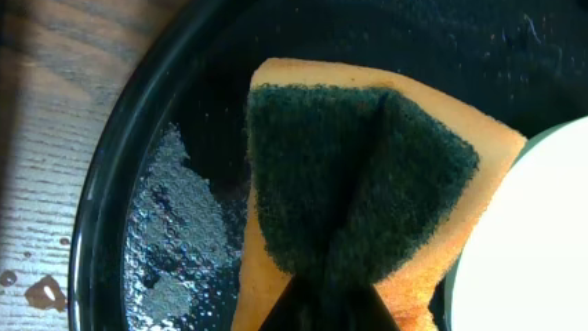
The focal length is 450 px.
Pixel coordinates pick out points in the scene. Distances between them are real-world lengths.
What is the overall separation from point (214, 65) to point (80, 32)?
51 mm

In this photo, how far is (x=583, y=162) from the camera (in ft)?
0.799

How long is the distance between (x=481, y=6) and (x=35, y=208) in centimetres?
21.6

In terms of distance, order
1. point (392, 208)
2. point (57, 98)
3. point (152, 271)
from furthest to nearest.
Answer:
point (152, 271), point (57, 98), point (392, 208)

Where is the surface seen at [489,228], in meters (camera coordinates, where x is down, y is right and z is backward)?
(0.034, 0.106, -0.237)

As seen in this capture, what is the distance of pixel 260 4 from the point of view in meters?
0.180

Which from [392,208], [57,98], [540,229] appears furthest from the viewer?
[540,229]

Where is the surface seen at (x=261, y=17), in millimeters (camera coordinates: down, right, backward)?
(-61, -13, -182)

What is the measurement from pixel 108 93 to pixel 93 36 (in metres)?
0.022

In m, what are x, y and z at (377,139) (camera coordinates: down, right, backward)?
(-0.005, 0.016, -0.087)

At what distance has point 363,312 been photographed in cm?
7.6

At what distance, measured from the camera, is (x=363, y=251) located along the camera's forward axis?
8.4cm

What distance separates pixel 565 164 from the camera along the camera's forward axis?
9.45 inches

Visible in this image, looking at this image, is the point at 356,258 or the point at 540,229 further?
the point at 540,229

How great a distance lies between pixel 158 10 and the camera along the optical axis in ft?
0.586

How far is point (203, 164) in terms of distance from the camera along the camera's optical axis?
0.625ft

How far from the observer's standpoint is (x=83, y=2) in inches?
6.74

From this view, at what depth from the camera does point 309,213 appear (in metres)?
0.088

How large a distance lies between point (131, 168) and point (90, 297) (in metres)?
0.054

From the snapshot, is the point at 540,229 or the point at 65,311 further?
the point at 540,229

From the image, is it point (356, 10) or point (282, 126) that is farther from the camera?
point (356, 10)

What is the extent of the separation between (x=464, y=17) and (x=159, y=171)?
0.514ft
